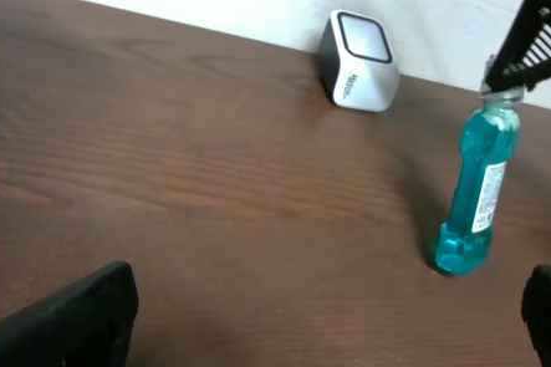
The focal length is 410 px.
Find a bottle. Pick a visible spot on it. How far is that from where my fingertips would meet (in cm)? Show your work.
Where the fingertips would meet: pixel (323, 286), depth ~ 9.5 cm
Bottle: pixel (489, 138), depth ~ 30.2 cm
Ahead = object depth - fingertip depth = 30.2 - 9.5 = 20.7 cm
Right of the fingertips ~ 12.2 cm
Down from the fingertips ~ -3.8 cm
Straight-line distance = sqrt(ahead**2 + right**2 + down**2) = sqrt(20.7**2 + 12.2**2 + (-3.8)**2) = 24.3 cm
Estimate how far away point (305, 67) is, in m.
0.57
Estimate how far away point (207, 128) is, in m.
0.39
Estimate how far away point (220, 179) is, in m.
0.34
